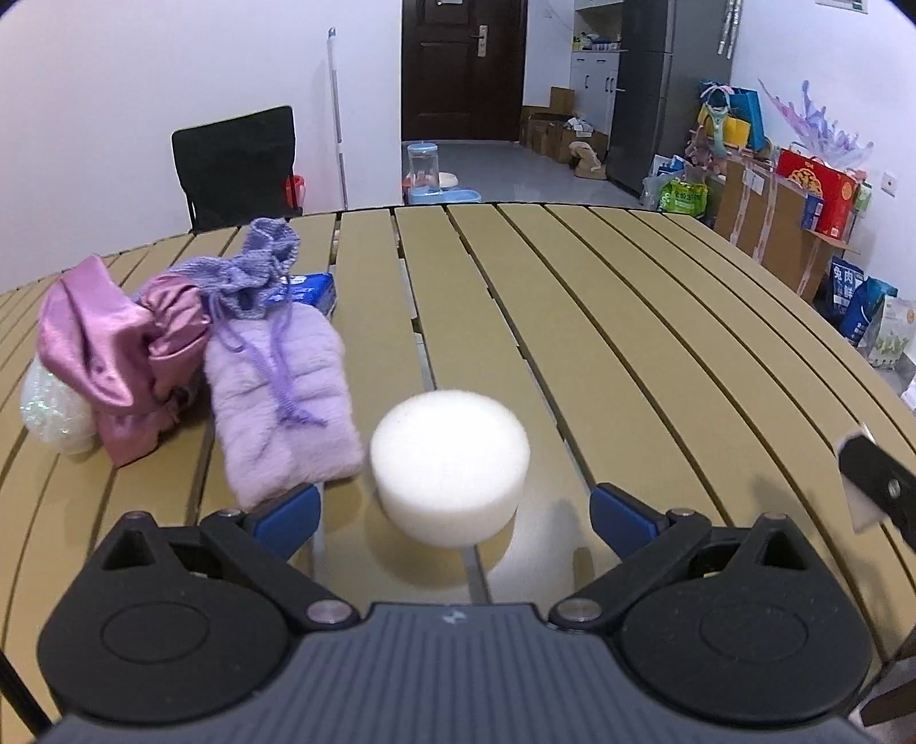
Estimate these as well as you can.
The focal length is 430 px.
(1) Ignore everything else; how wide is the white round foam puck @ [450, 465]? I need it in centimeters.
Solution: 5.7
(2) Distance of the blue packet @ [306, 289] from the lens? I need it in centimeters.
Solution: 25.2
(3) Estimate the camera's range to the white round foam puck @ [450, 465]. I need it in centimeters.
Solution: 15.0
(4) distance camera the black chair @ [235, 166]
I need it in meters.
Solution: 0.945
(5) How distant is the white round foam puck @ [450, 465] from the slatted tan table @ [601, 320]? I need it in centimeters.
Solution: 18.5
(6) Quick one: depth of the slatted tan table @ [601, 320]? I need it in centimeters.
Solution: 28.5
